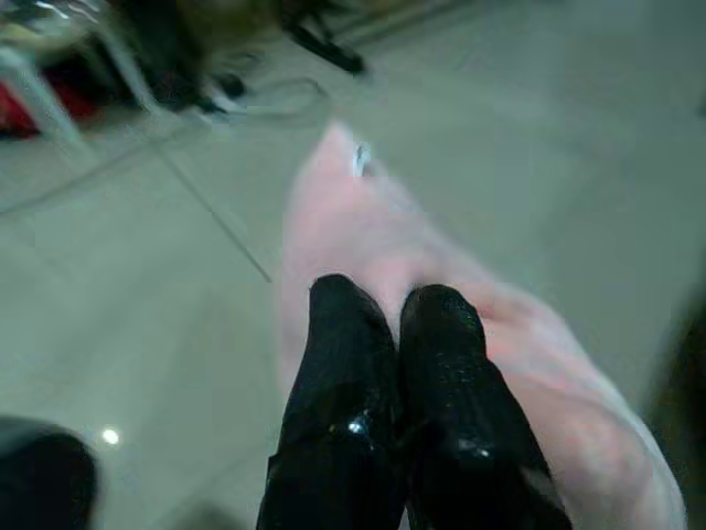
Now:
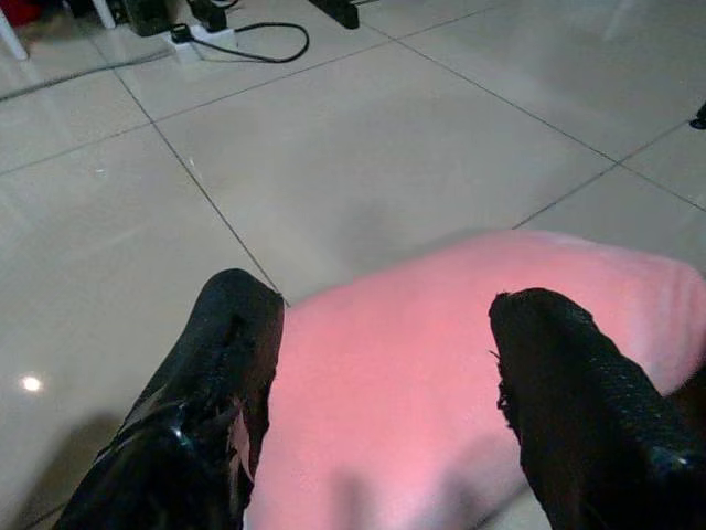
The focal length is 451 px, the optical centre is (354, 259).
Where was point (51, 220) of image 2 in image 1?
[113, 286]
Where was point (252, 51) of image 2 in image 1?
[271, 109]
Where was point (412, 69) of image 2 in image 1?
[417, 102]
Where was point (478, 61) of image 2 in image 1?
[480, 85]
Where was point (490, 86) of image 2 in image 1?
[493, 108]
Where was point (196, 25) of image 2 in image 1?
[218, 96]
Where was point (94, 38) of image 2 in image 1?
[137, 120]
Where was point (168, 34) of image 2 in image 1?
[197, 107]
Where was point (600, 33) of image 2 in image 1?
[600, 38]
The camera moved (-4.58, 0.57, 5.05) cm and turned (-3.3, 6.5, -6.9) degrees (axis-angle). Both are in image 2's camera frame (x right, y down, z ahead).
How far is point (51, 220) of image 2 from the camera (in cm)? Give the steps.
Same point in image 1: (113, 286)
Lens distortion: small
Without the rotation = (113, 286) rotated by (3.3, -6.5, 6.9) degrees = (43, 227)
Parallax in x = 43 - 51 = -8 px, too small to triangulate
Depth by eye ≈ 64.7 cm
